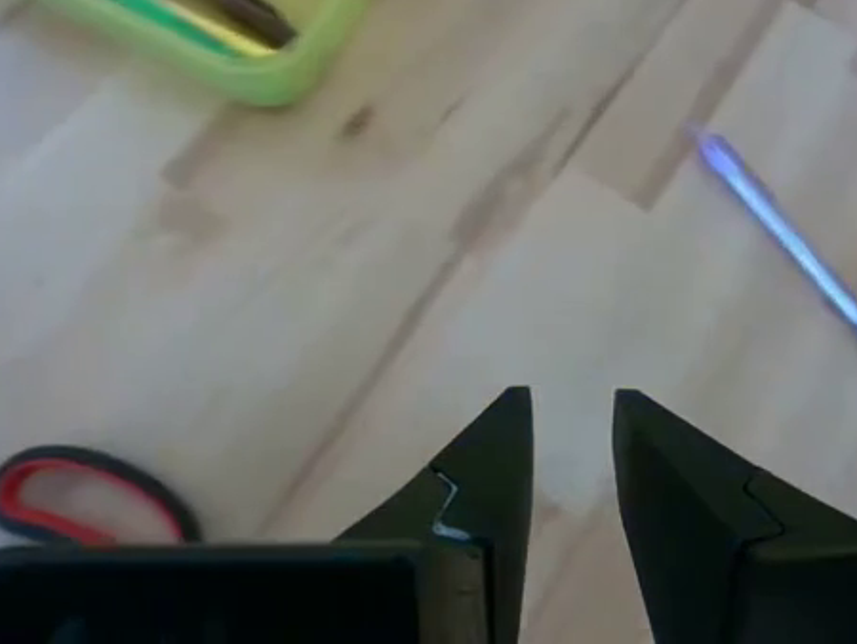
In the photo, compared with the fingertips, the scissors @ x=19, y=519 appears lower.
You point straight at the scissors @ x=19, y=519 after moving 6.9 inches left and 3.2 inches down.
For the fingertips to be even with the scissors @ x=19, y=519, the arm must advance 2.7 inches.
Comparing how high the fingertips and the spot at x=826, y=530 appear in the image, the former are higher.
